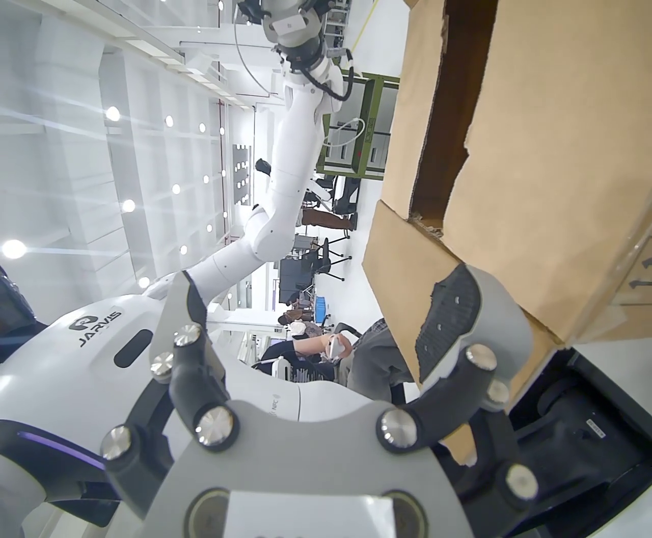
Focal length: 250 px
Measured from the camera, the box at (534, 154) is 12 cm away.
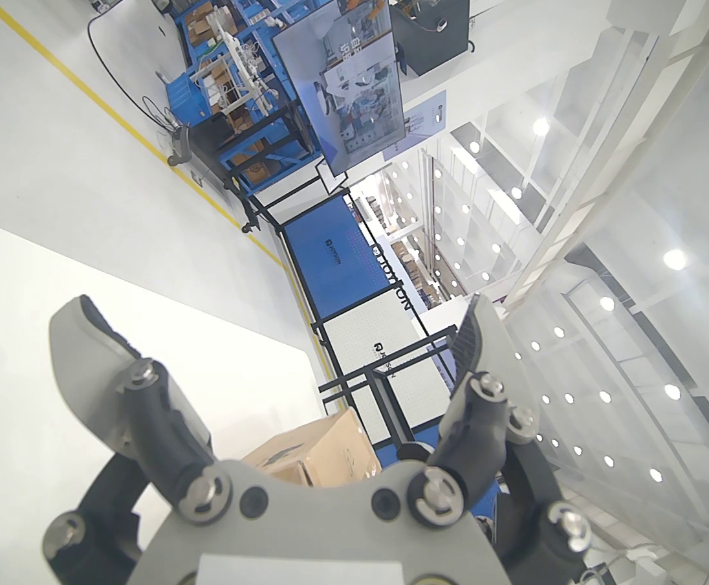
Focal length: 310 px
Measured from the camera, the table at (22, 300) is 25 cm away.
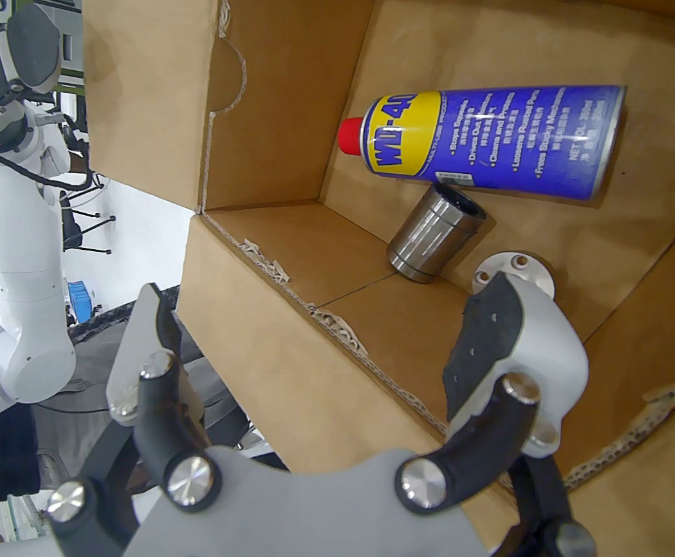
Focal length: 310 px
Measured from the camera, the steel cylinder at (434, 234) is 25 cm away.
